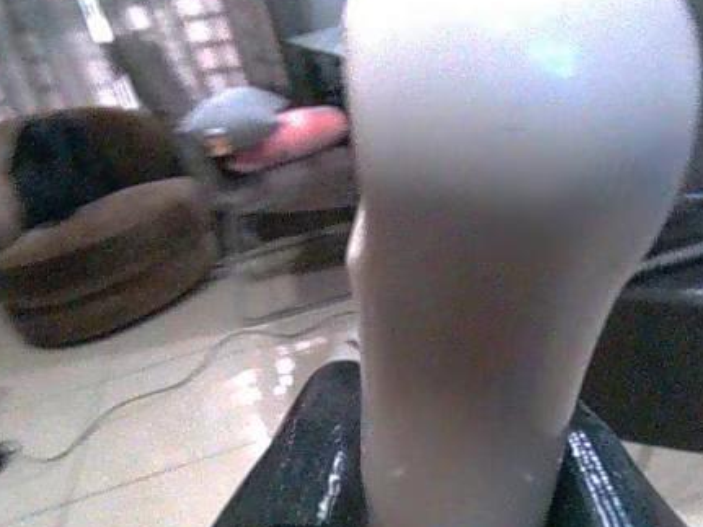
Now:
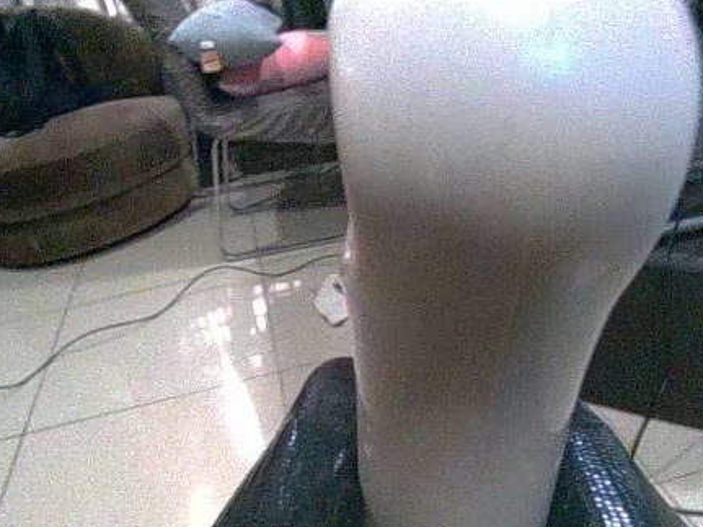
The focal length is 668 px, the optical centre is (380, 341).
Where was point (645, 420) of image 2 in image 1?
[645, 447]
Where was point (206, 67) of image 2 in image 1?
[218, 151]
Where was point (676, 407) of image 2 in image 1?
[675, 433]
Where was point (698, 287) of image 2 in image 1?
[680, 318]
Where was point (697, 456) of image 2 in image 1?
[698, 479]
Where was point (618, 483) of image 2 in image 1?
on the gripper
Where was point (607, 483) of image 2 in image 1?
on the gripper
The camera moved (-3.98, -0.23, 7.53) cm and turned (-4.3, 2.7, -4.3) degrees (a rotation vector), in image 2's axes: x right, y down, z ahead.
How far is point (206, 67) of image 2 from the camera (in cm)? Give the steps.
In image 1: (218, 151)
Lens distortion: small
With the camera's turn undone = (218, 151) rotated by (4.3, -2.7, 4.3) degrees = (197, 79)
Shift in y = 79 - 67 = 12 px
Pixels from centre = 79 - 341 = -262 px
Depth = (focal length * move down - pixels from centre * move ahead) / shift = (668 * (-0.23) - (-262) * 7.53) / 12 = (-153.64 - (-1972.86)) / 12 = 1819.22 / 12 = 151.6 cm
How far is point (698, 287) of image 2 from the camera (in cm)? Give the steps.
In image 1: (680, 318)
Lens distortion: small
With the camera's turn undone = (680, 318) rotated by (4.3, -2.7, 4.3) degrees = (647, 290)
Shift in x = 647 - 698 = -51 px
Pixels from centre = 647 - 380 = 267 px
Depth = (focal length * move right - pixels from centre * move ahead) / shift = (668 * (-3.98) - 267 * 7.53) / (-51) = (-2658.64 - 2010.51) / (-51) = -4669.15 / (-51) = 91.6 cm
